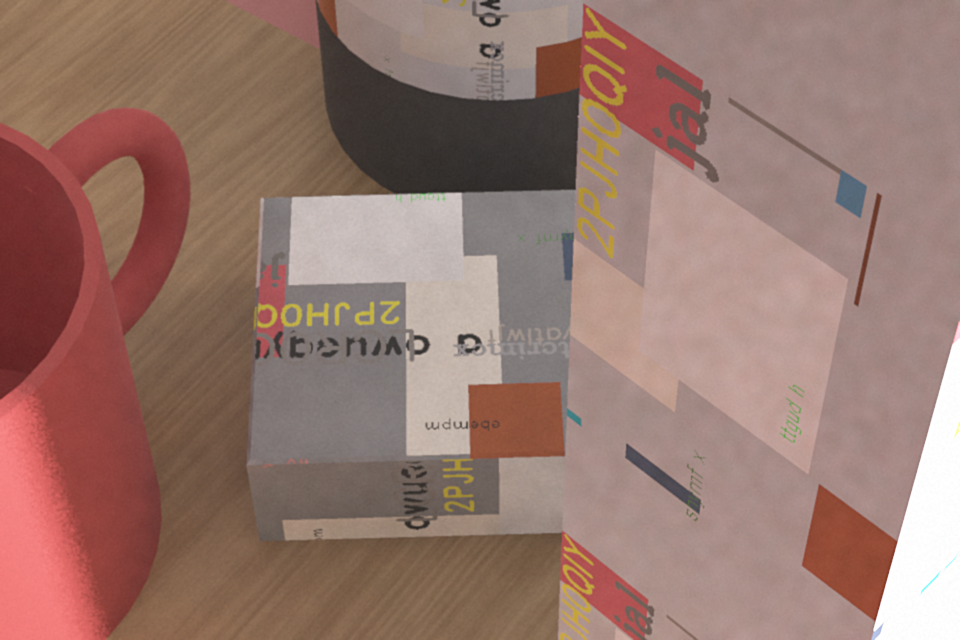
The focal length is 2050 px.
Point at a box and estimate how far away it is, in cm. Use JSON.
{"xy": [411, 365], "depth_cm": 42.5}
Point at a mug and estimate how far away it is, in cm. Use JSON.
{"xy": [85, 384], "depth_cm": 37.0}
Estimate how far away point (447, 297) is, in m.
0.436
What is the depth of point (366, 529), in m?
0.430
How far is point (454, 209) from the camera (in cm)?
45.1
